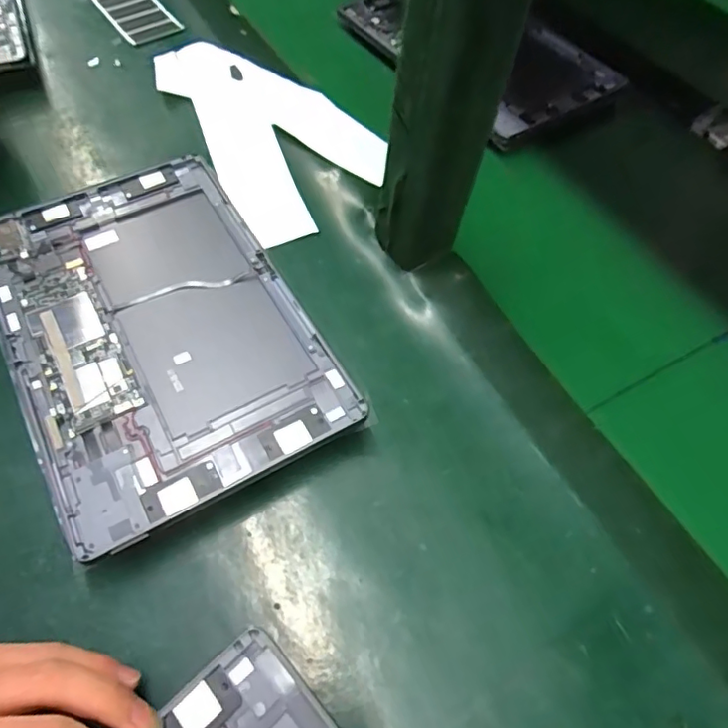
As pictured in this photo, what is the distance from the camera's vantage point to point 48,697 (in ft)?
0.682

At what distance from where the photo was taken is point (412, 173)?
12.86 inches

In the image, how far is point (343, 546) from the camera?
0.999 feet

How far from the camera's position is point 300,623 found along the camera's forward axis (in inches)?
11.17

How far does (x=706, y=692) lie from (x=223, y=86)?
1.794ft

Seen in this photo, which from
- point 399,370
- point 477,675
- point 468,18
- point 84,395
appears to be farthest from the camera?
point 399,370

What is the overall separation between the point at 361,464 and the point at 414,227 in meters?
0.152

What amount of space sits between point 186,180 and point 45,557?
27.1 cm

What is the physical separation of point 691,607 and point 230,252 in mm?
332

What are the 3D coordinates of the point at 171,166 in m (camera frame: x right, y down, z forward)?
(-0.145, -0.149, 0.405)

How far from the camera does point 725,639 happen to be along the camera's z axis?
0.949 ft

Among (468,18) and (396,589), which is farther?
(396,589)

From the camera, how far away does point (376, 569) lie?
0.301 metres

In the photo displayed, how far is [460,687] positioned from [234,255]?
11.05 inches

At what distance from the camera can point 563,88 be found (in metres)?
0.519

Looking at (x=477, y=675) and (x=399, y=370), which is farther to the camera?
(x=399, y=370)

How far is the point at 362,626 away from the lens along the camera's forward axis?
28.6 centimetres

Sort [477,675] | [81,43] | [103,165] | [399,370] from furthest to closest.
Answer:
[81,43], [103,165], [399,370], [477,675]

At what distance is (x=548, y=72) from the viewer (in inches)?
20.85

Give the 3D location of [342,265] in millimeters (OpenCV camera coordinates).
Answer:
(-17, -72, 400)

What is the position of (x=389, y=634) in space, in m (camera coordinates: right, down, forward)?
(0.012, 0.136, 0.285)

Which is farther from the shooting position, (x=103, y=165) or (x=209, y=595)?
(x=103, y=165)

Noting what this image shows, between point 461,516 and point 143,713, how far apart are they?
18.1 centimetres
